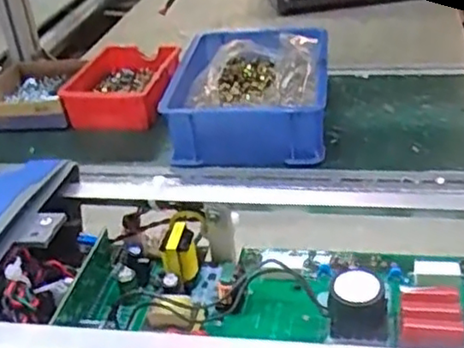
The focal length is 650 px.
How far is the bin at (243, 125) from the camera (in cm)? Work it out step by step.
Endpoints: (159, 103), (327, 103)
True span ~ 24.0 cm
Span in pixels = 327 - 159 = 168 px
Distance = focal length * true span / span in pixels = 650 * 24.0 / 168 = 92.9 cm
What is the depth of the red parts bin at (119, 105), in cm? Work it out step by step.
Endpoints: (59, 90), (165, 89)
True span ~ 16.7 cm
Span in pixels = sqrt((165 - 59)**2 + (90 - 89)**2) = 106 px
Distance = focal length * true span / span in pixels = 650 * 16.7 / 106 = 102.4 cm
